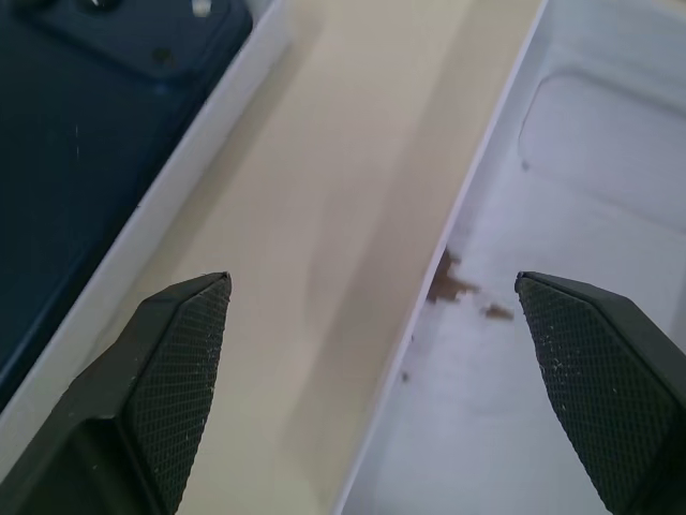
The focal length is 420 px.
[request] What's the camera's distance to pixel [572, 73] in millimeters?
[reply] Roughly 168 mm.
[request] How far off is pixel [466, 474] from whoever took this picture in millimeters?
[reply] The camera is 135 mm from pixel [466, 474].
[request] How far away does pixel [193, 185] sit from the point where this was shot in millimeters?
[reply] Close to 154 mm.
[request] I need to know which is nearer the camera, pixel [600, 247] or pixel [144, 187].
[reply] Pixel [144, 187] is nearer the lens.
